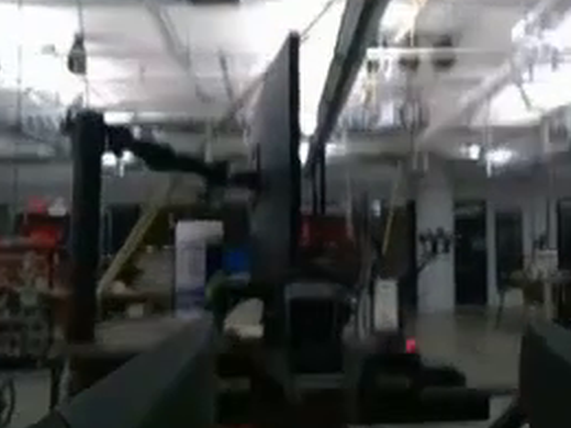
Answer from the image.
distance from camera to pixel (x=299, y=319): 0.618 m.
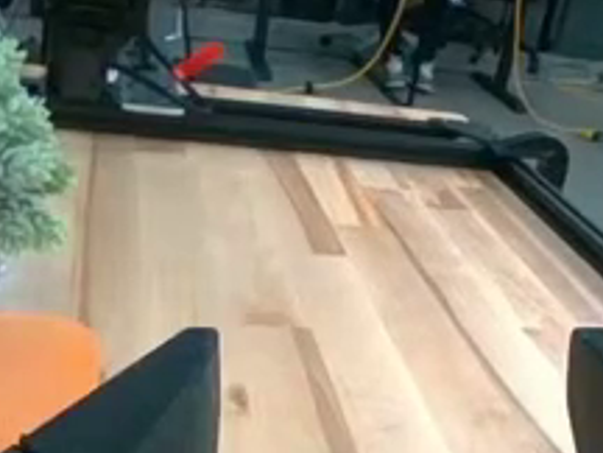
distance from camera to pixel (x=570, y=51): 4.568 m.
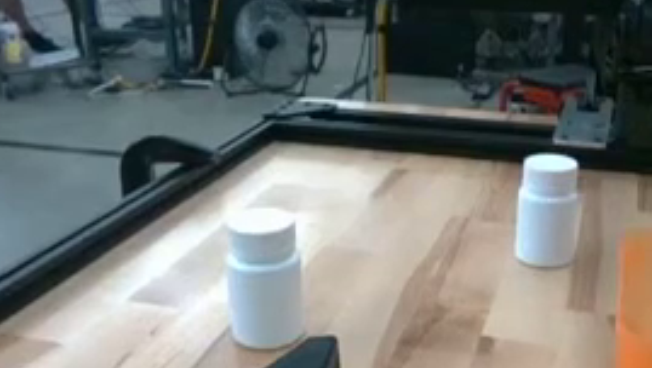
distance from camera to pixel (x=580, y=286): 0.466 m.
